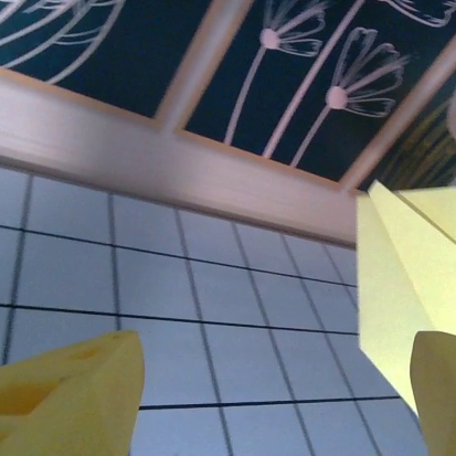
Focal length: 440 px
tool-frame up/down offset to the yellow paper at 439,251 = 7.1 cm down.
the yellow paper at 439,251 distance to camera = 25.5 cm.
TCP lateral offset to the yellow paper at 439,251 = 9.8 cm right.
